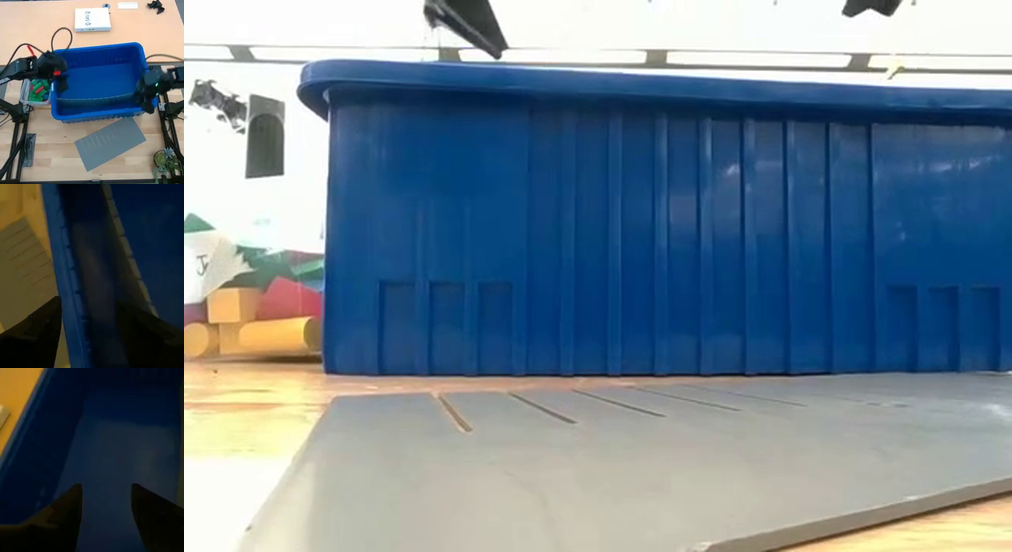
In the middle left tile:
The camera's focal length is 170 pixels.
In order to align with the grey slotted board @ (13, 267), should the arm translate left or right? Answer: left
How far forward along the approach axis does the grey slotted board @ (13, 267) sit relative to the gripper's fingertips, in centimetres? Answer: 33.2
